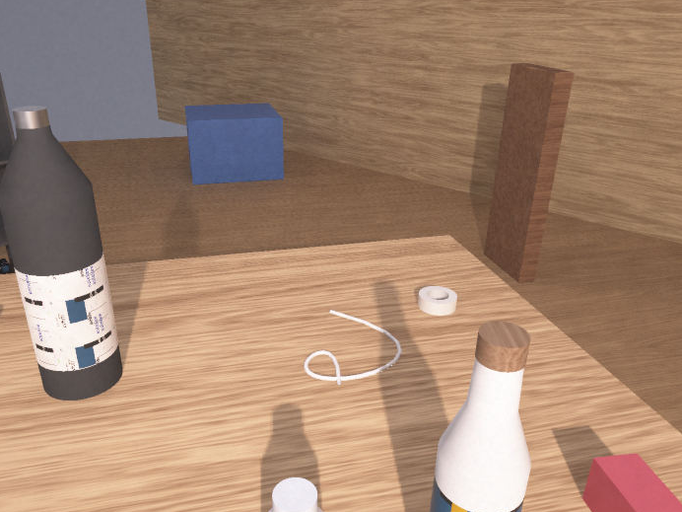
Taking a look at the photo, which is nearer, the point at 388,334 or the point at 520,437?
the point at 520,437

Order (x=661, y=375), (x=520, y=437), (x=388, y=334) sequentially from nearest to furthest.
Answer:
(x=520, y=437), (x=388, y=334), (x=661, y=375)

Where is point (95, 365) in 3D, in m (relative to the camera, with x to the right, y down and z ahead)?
(-0.272, 0.121, 0.624)

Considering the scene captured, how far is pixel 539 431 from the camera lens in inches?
23.91

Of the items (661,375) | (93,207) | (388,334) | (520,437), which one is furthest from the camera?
(661,375)

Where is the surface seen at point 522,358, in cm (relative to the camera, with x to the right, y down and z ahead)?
(10.6, 6.0, 33.8)

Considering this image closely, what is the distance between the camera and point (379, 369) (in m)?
0.692

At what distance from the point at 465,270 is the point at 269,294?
330 millimetres

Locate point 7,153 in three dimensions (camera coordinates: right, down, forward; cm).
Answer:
(-119.5, -36.7, 202.4)

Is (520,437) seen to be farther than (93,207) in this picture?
No

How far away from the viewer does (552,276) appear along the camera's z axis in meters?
2.579

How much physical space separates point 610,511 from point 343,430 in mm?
252

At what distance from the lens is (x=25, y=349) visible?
71.5cm

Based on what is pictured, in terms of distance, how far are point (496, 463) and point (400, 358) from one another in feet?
1.208

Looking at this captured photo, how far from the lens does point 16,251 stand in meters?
0.559

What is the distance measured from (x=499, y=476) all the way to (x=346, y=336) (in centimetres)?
42.0

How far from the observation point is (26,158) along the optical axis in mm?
534

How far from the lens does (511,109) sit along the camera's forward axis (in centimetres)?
244.5

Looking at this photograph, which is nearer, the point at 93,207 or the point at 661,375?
the point at 93,207

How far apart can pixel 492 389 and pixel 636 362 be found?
1.899 metres

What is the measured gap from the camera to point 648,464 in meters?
0.570

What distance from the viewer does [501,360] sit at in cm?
33.5

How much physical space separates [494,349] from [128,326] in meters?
0.581
